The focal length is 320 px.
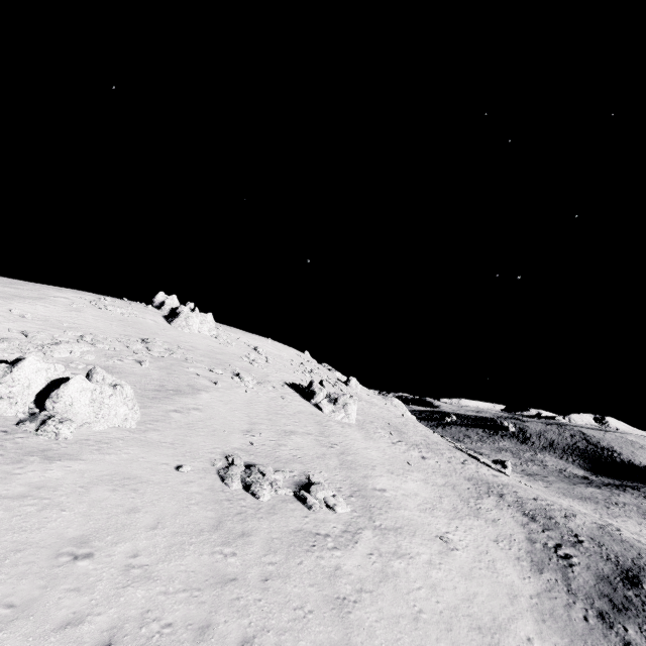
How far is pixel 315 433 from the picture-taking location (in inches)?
1064

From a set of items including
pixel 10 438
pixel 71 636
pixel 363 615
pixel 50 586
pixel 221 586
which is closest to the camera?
pixel 71 636

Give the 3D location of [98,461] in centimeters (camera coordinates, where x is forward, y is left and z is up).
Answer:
(1348, 938, -579)

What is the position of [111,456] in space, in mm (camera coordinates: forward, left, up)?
(14133, 9253, -5852)

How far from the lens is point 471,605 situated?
13.3 m

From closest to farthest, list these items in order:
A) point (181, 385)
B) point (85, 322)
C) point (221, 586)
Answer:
point (221, 586) → point (181, 385) → point (85, 322)

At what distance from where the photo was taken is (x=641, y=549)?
847 inches

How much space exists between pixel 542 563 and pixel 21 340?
3527 centimetres

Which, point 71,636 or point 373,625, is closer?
point 71,636

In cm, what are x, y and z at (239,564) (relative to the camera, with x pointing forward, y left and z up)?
(1098, 283, -822)

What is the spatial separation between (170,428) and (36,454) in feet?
21.1

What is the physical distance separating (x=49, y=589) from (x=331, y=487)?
12665 millimetres

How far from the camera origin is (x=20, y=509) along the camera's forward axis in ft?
32.9

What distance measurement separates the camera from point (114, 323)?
33.0m

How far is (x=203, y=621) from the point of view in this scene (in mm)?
8633

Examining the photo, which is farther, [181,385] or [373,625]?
[181,385]

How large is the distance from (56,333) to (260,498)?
22.2 metres

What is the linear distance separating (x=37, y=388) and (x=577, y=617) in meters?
27.0

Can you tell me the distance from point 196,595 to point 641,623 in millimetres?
19707

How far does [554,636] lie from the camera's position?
13031 millimetres

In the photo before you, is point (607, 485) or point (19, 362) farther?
point (607, 485)

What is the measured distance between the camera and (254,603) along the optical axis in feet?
31.9

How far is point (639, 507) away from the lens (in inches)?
1877
